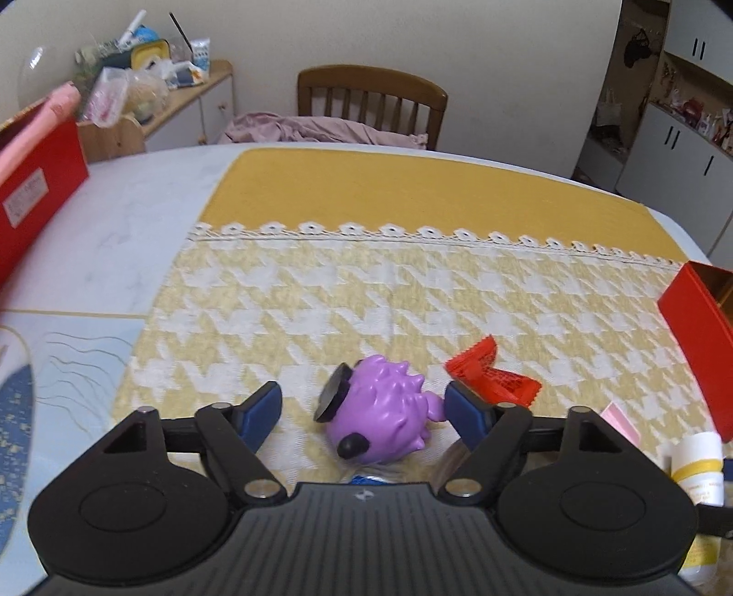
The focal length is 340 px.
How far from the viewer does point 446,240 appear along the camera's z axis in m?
0.297

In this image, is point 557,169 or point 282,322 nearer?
point 282,322

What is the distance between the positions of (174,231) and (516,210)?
0.360 metres

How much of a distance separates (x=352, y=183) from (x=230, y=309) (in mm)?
201

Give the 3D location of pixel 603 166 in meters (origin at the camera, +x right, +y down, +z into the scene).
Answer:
(1.975, -1.153, 2.146)

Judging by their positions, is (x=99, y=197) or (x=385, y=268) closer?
(x=385, y=268)

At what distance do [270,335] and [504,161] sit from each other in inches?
47.66

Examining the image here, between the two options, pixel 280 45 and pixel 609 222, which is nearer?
pixel 609 222

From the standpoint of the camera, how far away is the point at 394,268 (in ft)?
0.870

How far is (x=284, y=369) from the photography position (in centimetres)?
20.0

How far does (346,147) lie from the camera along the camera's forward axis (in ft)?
1.386

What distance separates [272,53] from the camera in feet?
2.618

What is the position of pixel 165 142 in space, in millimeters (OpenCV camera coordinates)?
(-358, -294, 492)

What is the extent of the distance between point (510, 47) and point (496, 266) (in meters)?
1.022

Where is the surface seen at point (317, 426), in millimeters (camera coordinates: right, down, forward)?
(-25, 65, 178)

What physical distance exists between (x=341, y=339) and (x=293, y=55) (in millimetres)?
994

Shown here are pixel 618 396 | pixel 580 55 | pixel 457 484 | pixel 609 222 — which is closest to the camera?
pixel 457 484

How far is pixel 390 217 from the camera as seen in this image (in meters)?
0.314

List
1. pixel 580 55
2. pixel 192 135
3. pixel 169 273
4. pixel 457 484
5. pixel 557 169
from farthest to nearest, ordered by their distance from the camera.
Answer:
pixel 557 169 → pixel 580 55 → pixel 192 135 → pixel 169 273 → pixel 457 484

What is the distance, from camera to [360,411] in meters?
0.132

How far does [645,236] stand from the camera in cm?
37.5

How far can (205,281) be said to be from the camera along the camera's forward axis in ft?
0.789

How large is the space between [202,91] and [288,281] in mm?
685
